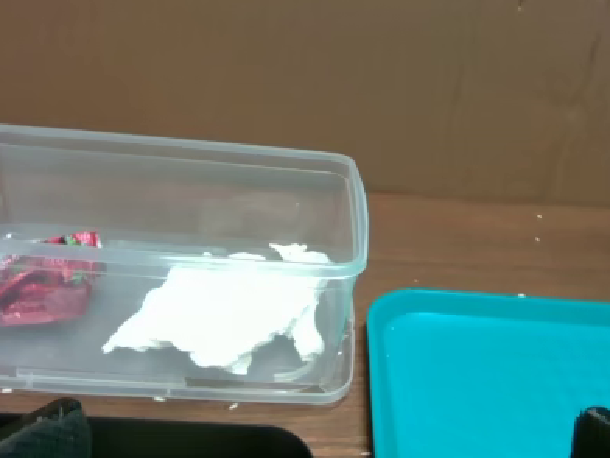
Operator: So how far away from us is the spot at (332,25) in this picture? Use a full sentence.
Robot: From the viewpoint of this photo, the spot at (332,25) is 51.7 cm away.
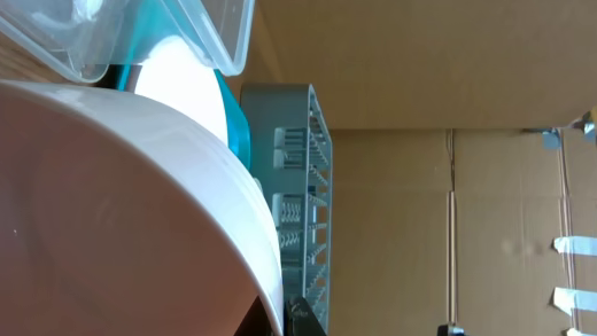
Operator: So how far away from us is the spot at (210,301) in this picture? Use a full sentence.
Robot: From the viewpoint of this photo, the spot at (210,301) is 12.1 cm away.
